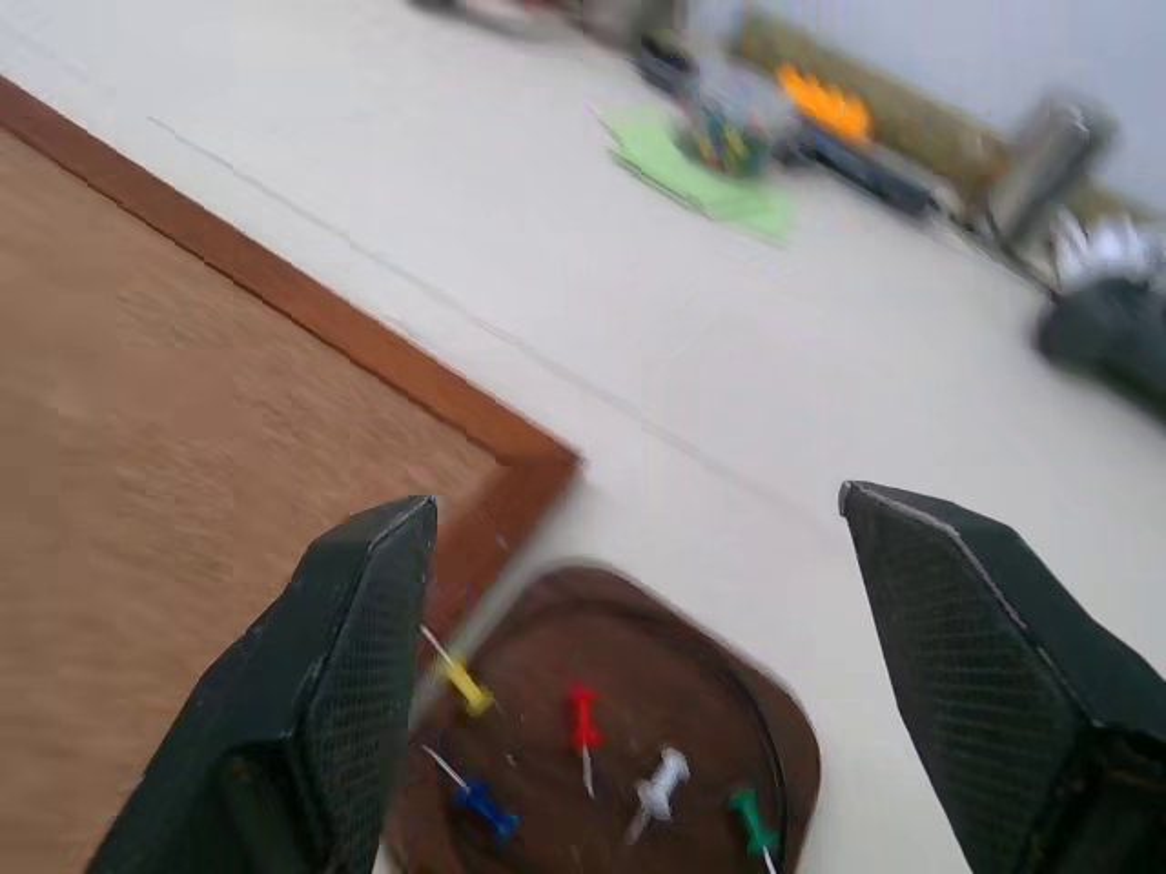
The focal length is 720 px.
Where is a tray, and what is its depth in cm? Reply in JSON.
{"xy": [773, 701], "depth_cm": 17.5}
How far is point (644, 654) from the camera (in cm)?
17.5
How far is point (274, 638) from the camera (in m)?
0.066
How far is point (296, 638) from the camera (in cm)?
6.5
